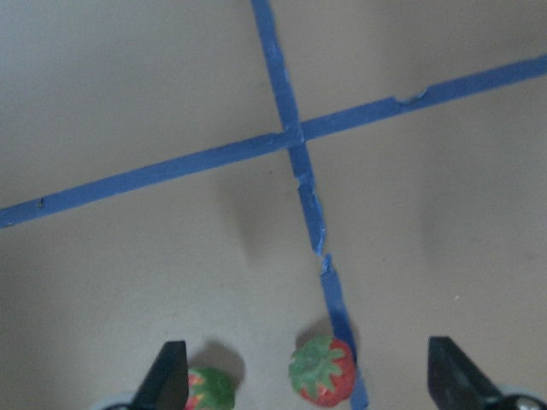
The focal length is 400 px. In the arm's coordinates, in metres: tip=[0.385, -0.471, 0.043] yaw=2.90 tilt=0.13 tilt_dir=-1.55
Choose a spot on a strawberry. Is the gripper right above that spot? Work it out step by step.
Strawberry: at (321, 369)
Going straight down, the gripper lands at: (302, 317)
Offset right in the image ≈ 0.007 m
Offset up in the image ≈ -0.018 m
Image right, in the arm's axes = (cos(yaw), sin(yaw)) = (cos(2.90), sin(2.90)) = (-0.971, 0.239)
Image up, in the arm's axes = (-sin(yaw), cos(yaw)) = (-0.239, -0.971)
Move = offset right * image right + offset up * image up = 0.007 * (-0.971, 0.239) + (-0.018) * (-0.239, -0.971) = (-0.002, 0.019) m
Goal = tip + move = (0.385, -0.471) + (-0.002, 0.019) = (0.383, -0.452) m
Length of the move = sqrt((-0.002)^2 + 0.019^2) = 0.019 m
Lined up (within 0.02 m)? 0.019 < 0.02, so yes
